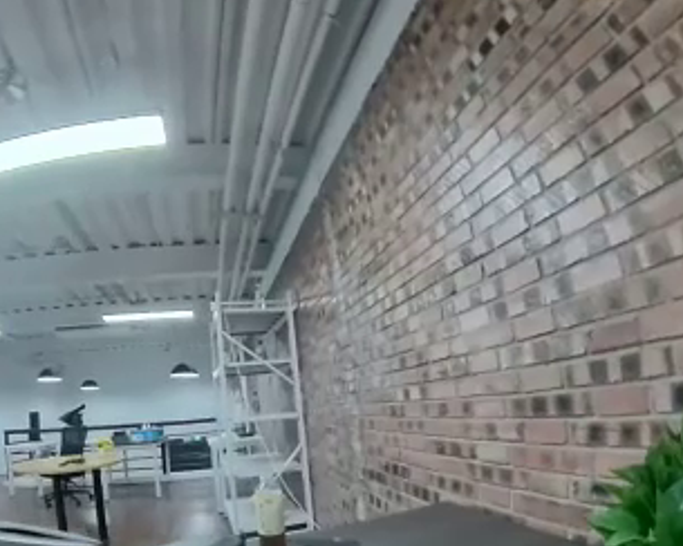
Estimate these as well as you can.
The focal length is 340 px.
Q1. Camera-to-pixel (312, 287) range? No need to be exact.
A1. 2.3 m

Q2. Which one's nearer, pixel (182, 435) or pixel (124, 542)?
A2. pixel (124, 542)

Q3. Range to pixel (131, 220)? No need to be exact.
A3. 2.9 m

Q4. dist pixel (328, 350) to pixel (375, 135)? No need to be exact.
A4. 1.2 m

